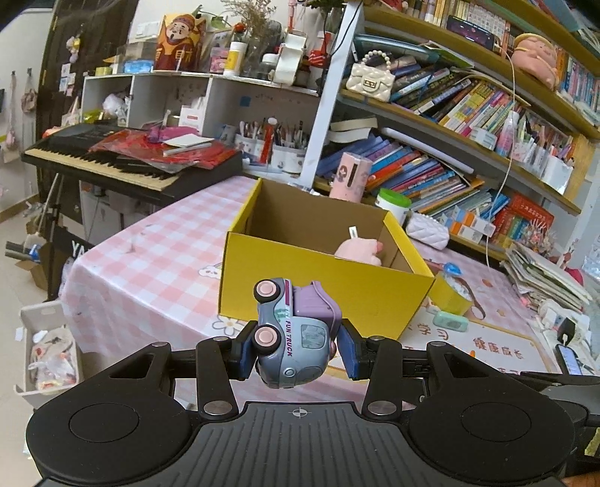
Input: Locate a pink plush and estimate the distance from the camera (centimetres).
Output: (360,249), 43.2cm
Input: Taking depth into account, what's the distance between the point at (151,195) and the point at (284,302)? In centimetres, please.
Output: Roughly 59.8cm
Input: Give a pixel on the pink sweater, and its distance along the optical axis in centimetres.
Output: Not visible
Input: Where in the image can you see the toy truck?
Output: (296,332)
